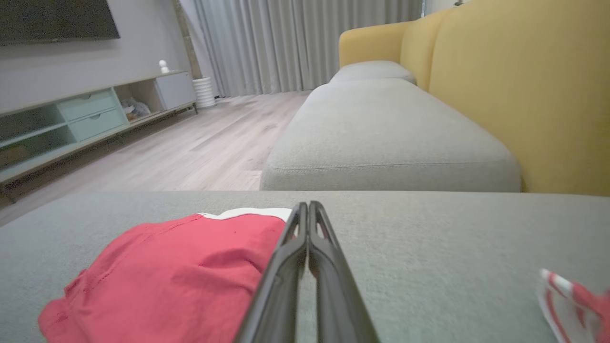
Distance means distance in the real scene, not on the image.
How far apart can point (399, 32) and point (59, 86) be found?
9.499 feet

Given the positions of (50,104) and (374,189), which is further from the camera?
(50,104)

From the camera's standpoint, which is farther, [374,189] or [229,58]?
[229,58]

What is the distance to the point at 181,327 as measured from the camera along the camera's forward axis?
0.132 m

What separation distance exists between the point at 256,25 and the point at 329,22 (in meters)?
0.991

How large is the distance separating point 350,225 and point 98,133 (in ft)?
7.485

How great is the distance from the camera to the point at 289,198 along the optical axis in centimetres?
33.8

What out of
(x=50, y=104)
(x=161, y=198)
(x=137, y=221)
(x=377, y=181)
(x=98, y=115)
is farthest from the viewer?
(x=98, y=115)

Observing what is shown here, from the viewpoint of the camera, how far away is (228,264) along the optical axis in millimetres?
167

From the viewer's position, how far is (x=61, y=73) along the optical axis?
1.731m

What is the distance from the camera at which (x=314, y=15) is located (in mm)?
2963

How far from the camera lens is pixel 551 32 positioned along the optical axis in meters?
0.406

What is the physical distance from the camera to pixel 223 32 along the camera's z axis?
3269 mm

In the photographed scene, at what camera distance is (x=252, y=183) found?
1.171 metres

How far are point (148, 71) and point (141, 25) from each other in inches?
17.76

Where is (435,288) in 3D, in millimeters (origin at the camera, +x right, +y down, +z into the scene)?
(102, 76, 182)

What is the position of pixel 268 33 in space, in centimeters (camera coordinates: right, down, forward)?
(-50.4, -214.6, 316.7)

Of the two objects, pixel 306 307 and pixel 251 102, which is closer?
pixel 306 307

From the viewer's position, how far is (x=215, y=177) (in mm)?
1274

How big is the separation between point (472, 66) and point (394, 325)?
905 millimetres

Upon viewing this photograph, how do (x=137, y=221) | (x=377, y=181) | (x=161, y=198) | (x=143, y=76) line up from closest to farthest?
(x=137, y=221)
(x=161, y=198)
(x=377, y=181)
(x=143, y=76)

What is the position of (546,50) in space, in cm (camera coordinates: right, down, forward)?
(45.9, -26.7, 41.9)

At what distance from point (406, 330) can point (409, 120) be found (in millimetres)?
558
